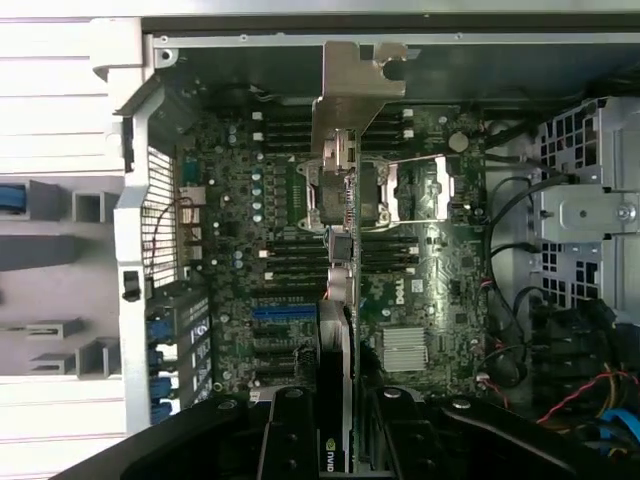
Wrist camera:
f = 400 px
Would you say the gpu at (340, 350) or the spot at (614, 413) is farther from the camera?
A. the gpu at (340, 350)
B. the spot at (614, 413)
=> B
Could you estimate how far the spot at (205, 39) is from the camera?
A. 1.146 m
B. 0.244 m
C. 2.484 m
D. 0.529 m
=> B
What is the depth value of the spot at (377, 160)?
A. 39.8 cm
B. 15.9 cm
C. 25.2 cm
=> A
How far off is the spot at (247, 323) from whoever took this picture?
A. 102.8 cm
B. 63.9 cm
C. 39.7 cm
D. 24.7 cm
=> C
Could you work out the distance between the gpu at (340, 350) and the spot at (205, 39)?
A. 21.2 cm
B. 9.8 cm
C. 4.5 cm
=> A
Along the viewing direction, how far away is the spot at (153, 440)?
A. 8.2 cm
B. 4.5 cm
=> A
